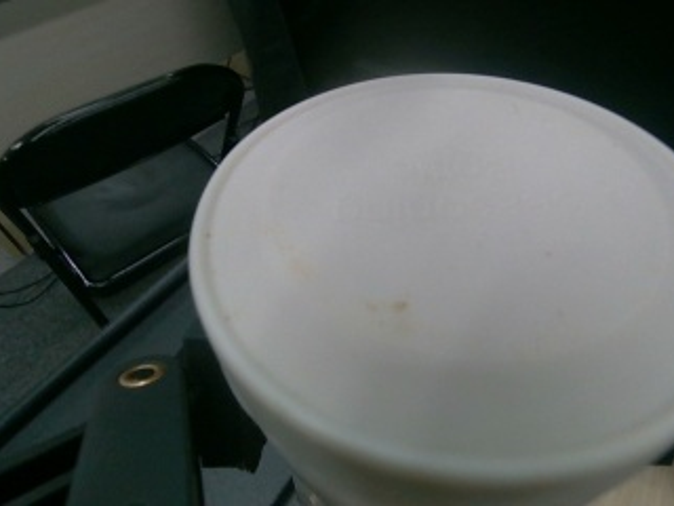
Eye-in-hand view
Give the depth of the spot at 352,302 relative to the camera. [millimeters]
It's 70 millimeters away.

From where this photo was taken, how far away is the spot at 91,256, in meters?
Depth: 0.989 meters.

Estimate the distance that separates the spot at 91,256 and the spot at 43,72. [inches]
Looks like 28.4 inches.

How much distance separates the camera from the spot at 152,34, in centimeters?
The depth is 155.9 centimeters.

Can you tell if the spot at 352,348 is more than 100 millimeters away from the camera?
nope

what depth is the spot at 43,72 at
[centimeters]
Looks like 137.0 centimeters.

